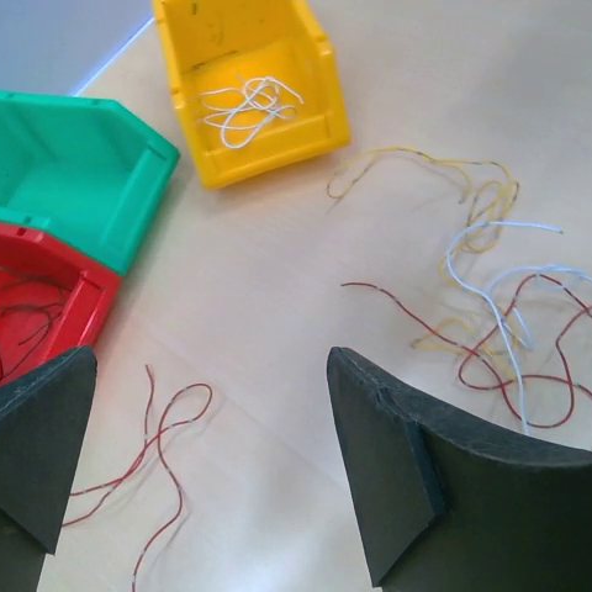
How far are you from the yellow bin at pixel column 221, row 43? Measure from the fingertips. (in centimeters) Close to 40.1 centimeters.
